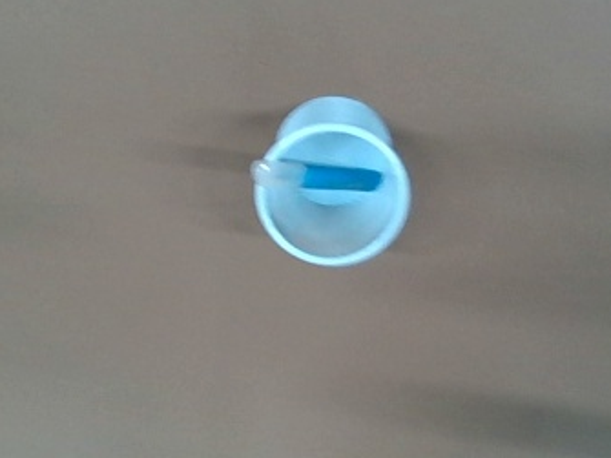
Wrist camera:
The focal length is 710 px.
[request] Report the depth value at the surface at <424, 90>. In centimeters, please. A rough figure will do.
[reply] Looks like 50cm.
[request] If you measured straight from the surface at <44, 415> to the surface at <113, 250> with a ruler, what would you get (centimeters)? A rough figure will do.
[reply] The distance is about 18cm.
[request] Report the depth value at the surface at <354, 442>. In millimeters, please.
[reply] Somewhere near 610mm.
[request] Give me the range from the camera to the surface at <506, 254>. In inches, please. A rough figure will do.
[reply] About 21in.
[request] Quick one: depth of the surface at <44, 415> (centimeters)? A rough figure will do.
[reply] About 62cm from the camera.
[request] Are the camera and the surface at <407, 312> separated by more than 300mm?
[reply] Yes
